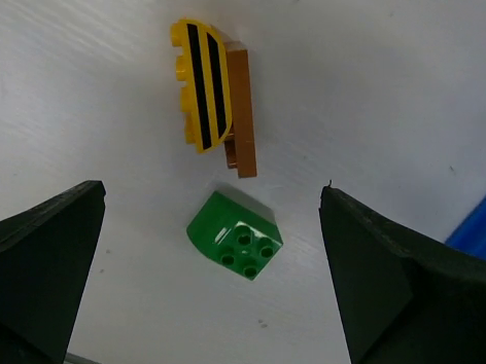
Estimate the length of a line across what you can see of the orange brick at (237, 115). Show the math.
Real size ≈ 6.3 cm
Endpoints: (233, 48), (242, 176)
Size in the image = √((242 - 233)² + (176 - 48)²) = 128 px
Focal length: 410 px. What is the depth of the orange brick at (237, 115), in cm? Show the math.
Depth = focal length · real size / size in the image = 410 · 6.3 / 128 = 20.2 cm
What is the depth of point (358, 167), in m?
0.241
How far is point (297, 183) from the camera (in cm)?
24.2
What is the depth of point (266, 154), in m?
0.233
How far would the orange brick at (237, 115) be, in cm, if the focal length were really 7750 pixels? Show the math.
Depth = focal length · real size / size in the image = 7750 · 6.3 / 128 = 381.4 cm
